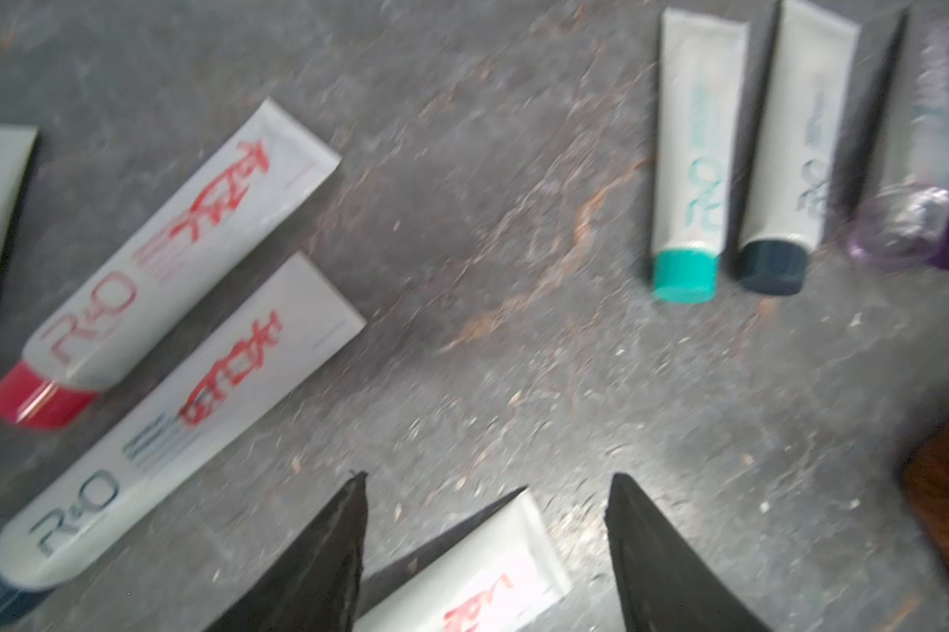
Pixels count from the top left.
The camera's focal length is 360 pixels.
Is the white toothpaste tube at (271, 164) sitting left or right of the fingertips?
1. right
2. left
2
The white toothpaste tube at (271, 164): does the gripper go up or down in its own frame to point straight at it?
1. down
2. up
2
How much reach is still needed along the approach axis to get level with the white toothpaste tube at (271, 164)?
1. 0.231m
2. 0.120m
2
